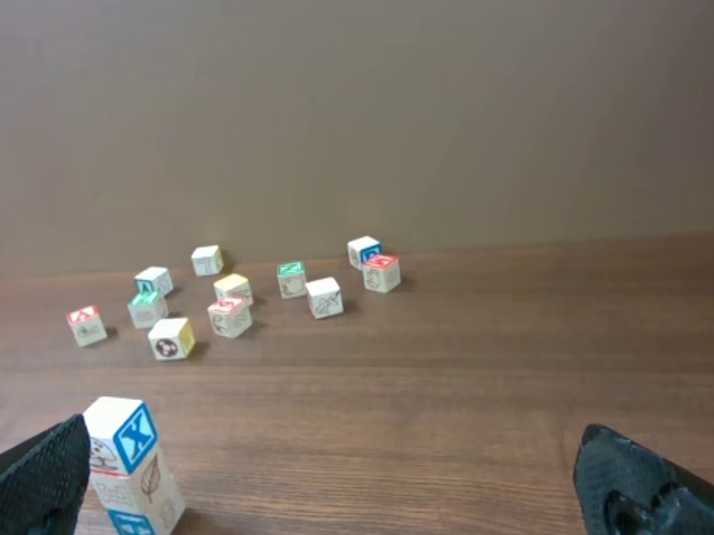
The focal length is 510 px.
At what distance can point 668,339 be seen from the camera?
16.66 inches

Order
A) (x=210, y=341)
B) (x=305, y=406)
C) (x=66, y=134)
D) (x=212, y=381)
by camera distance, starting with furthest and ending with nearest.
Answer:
1. (x=66, y=134)
2. (x=210, y=341)
3. (x=212, y=381)
4. (x=305, y=406)

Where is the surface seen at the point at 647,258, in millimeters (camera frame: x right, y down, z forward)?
(310, -9, 551)

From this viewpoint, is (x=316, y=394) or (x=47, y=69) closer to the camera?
(x=316, y=394)

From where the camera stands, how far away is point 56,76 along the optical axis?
58.8cm

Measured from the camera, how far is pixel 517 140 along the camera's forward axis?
0.569 metres

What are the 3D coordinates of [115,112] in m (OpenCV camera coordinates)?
(-0.296, -0.190, 0.601)

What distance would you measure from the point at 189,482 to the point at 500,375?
0.807 feet

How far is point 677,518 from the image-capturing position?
0.070 metres

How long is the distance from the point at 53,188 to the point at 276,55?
36.2 cm

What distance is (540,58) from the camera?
52.6 cm

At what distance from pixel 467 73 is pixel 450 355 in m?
0.302

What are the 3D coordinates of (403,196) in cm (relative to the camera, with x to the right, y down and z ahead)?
(5.6, -8.6, 61.3)

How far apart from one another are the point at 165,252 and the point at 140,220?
55 millimetres

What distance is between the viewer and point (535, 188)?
59.1cm

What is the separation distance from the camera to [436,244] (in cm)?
63.9

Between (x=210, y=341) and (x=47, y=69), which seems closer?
(x=210, y=341)

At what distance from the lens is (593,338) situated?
43.7 centimetres

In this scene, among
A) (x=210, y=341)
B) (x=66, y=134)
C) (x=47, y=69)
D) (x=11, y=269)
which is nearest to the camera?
(x=210, y=341)

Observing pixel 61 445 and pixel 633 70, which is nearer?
pixel 61 445

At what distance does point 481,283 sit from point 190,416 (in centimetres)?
31.9

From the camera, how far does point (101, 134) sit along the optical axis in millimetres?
616

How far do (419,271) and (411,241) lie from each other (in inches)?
2.46
